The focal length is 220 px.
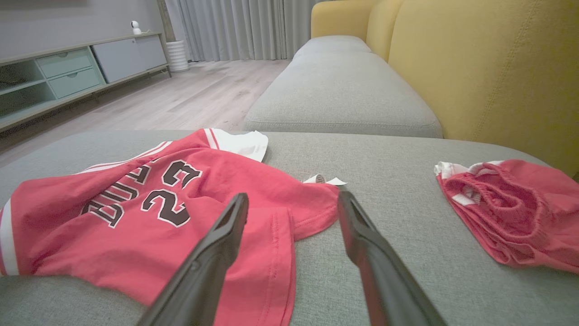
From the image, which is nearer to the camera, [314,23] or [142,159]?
[142,159]

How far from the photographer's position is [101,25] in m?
2.146

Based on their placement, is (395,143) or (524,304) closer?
(524,304)

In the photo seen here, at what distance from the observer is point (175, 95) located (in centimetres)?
208.7

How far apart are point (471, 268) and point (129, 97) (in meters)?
2.762

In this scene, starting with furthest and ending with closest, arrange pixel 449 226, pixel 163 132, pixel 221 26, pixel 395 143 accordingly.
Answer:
1. pixel 221 26
2. pixel 163 132
3. pixel 395 143
4. pixel 449 226

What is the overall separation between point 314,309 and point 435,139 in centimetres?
39.6

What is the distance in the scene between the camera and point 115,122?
1.614m

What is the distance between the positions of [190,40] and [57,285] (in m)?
4.275

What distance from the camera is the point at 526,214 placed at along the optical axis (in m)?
0.201

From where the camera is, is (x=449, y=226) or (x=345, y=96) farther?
(x=345, y=96)

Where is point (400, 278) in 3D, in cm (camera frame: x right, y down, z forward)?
(3.2, 2.9, 6.4)

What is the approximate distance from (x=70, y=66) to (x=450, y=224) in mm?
2533

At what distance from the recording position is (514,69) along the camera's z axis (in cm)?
41.7

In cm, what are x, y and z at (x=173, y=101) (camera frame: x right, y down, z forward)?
(-103.0, -69.9, 194.7)

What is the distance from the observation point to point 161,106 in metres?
1.855

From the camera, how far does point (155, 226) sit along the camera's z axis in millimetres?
240

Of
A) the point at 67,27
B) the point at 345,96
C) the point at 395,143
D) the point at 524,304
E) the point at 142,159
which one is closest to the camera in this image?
the point at 524,304

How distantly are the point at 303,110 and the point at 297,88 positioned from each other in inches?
6.22

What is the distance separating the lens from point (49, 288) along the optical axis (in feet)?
0.667

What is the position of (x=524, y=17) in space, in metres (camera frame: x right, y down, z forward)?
(0.435, -0.303, 0.379)

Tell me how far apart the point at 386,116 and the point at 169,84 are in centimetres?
264.8

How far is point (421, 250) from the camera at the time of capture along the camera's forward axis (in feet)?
0.695
